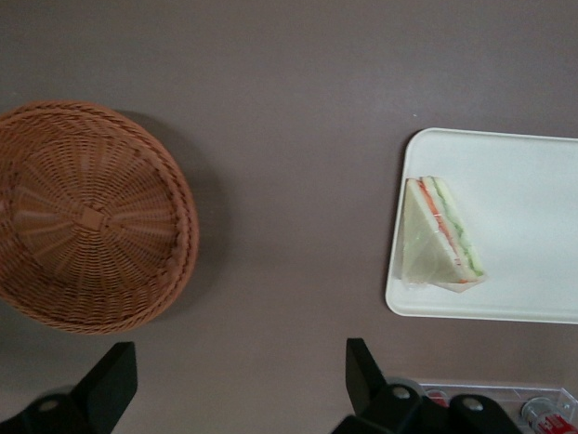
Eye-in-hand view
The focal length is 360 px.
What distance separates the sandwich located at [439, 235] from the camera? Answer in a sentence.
Judging by eye, the sandwich located at [439, 235] is 42.3 cm from the camera.
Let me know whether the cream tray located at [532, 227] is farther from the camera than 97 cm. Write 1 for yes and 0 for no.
0
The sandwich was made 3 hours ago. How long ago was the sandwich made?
3 hours ago
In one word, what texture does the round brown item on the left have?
Woven
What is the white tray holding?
A wrapped triangular sandwich is on the white tray.
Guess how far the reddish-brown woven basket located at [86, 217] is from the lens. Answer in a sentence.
The reddish-brown woven basket located at [86, 217] lies at roughly 47.4 cm from the camera.
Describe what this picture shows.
A round brown basket and a white tray with a sandwich sit on a grey surface, with black gripper fingers and a clear container holding cans at the bottom edge.
